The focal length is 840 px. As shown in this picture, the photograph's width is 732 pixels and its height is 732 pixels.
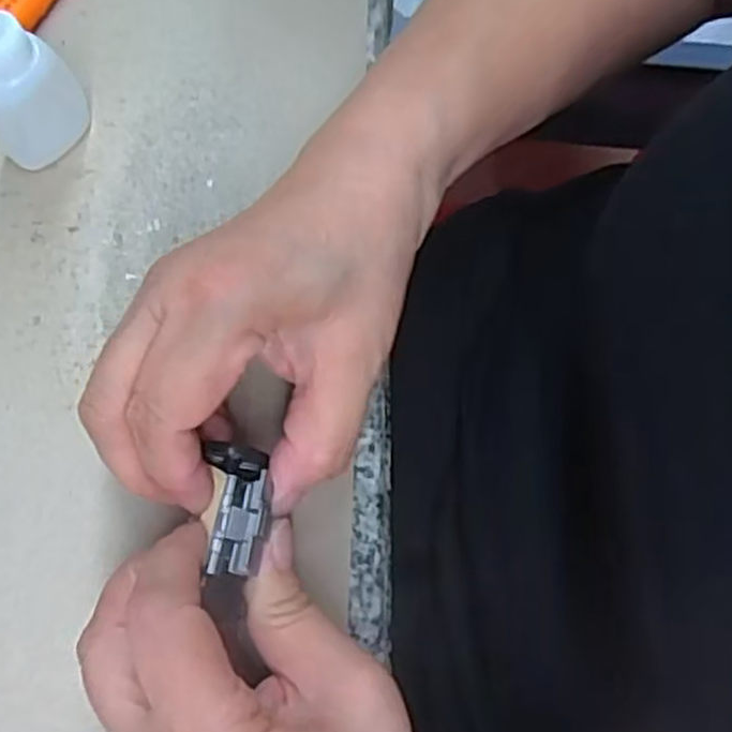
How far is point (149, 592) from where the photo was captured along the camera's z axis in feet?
0.664

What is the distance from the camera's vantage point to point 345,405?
23.9cm

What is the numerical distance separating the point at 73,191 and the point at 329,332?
0.414 ft

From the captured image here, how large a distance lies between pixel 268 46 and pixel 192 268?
14.5 cm

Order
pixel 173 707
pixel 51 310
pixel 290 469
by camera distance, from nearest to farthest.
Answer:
pixel 173 707
pixel 290 469
pixel 51 310

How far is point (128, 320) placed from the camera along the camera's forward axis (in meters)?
0.223

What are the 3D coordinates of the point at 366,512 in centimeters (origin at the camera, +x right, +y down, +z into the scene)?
(-0.1, 5.0, 28.8)

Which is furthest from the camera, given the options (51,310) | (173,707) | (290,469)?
(51,310)

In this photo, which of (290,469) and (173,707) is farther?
(290,469)

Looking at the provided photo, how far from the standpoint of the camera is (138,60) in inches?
12.30

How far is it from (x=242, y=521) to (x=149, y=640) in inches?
1.91

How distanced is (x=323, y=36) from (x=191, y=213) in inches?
3.63

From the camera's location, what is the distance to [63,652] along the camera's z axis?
262mm

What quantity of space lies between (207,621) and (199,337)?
0.232 ft

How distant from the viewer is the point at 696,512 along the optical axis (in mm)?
210

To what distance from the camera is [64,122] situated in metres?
0.286

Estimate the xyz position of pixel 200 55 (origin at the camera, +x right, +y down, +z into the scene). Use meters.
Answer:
(-0.065, -0.121, 0.317)

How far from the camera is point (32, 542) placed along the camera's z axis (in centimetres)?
26.8

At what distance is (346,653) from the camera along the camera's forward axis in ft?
0.758

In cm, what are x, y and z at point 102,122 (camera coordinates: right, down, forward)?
(-9.9, -9.1, 30.3)

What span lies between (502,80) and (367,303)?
0.300 ft

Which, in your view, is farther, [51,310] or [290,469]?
[51,310]
